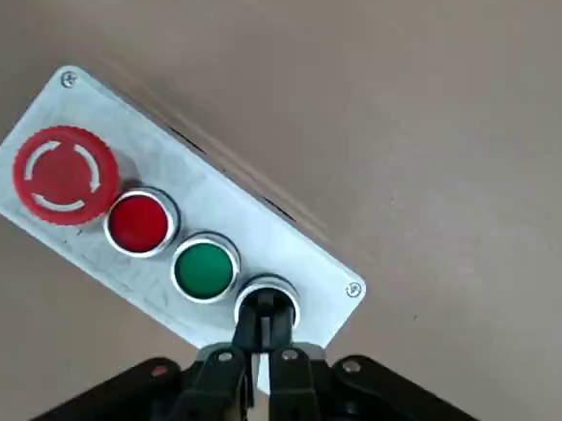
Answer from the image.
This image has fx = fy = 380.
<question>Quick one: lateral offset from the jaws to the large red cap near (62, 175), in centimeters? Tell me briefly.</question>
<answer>Estimate: 7.8 cm left.</answer>
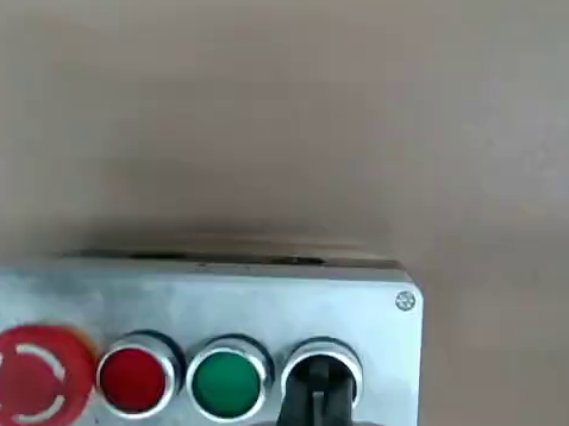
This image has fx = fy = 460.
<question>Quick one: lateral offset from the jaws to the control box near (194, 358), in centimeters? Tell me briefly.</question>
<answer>Estimate: 4.4 cm left.</answer>
